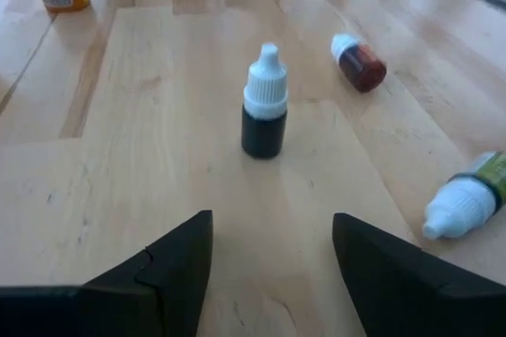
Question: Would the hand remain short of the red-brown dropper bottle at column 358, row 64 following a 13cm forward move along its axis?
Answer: no

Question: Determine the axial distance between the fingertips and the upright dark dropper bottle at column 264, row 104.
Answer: 0.8in

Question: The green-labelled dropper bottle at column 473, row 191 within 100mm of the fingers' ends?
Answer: yes

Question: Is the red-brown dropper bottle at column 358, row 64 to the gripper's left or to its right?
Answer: right

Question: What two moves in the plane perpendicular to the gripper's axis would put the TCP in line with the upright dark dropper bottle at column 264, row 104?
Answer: left by 0.1in, up by 1.6in

